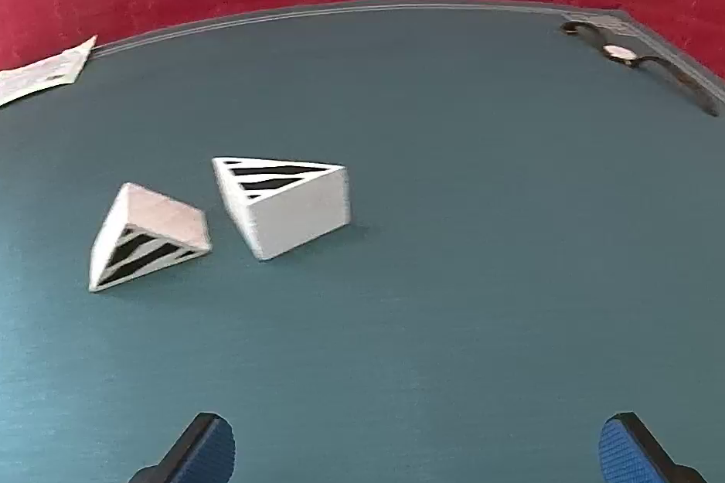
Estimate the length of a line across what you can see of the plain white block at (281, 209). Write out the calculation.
Real size ≈ 3.7 cm
Edge pixels: (281, 161), (281, 253)
Apparent size = 253 − 161 = 92 px
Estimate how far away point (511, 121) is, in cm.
27.4
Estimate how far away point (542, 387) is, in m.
0.152
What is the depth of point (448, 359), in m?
0.159
